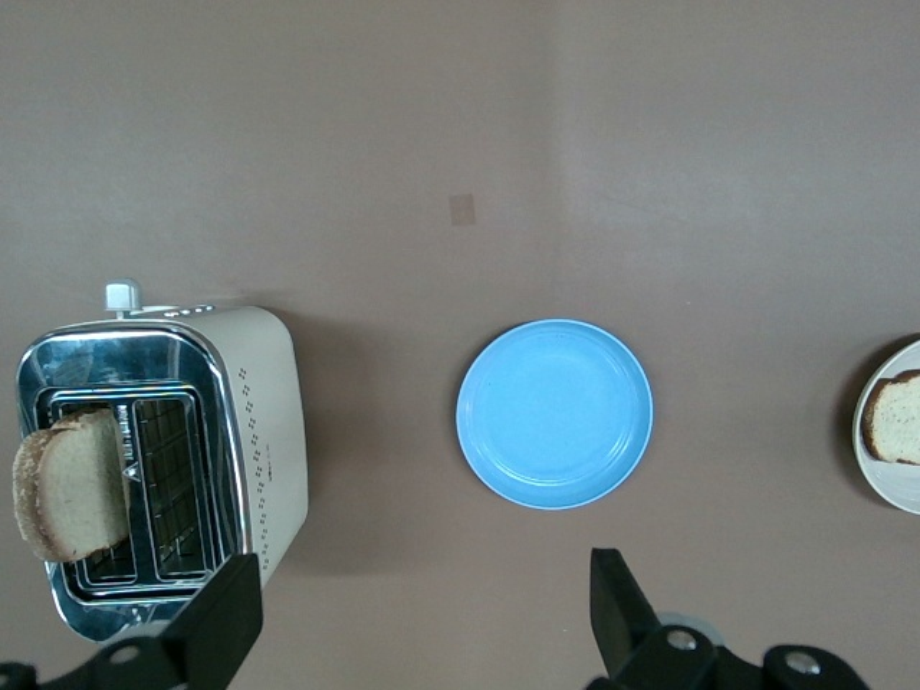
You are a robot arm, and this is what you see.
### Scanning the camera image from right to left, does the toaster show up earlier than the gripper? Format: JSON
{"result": "no"}

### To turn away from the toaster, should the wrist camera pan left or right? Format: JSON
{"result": "right"}

